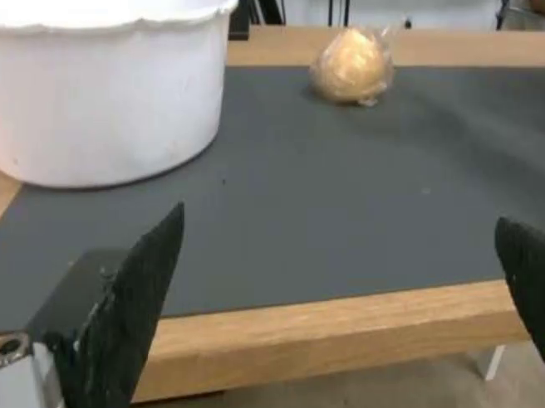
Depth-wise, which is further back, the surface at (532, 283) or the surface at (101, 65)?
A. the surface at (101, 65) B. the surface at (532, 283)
A
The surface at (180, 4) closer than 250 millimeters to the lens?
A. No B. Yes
A
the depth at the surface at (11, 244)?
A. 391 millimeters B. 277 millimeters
B
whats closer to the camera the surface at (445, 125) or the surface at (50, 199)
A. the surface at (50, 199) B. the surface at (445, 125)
A
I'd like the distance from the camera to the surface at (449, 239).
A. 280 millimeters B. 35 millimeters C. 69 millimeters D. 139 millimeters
A
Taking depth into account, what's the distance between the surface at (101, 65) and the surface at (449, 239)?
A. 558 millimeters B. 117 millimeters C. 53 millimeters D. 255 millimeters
D
